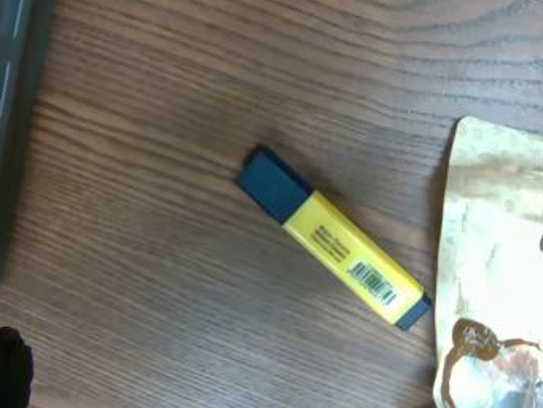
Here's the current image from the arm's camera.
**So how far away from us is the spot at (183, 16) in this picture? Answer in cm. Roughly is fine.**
roughly 26 centimetres

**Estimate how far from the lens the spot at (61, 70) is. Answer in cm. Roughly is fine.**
roughly 27 centimetres

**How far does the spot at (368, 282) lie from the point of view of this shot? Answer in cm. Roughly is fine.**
roughly 26 centimetres

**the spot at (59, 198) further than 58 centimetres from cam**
no

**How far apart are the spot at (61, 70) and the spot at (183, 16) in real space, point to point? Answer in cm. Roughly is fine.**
roughly 7 centimetres

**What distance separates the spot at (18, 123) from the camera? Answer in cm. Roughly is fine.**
roughly 27 centimetres

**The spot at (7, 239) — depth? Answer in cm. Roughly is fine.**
roughly 29 centimetres

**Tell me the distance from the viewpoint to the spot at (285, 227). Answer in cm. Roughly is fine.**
roughly 26 centimetres

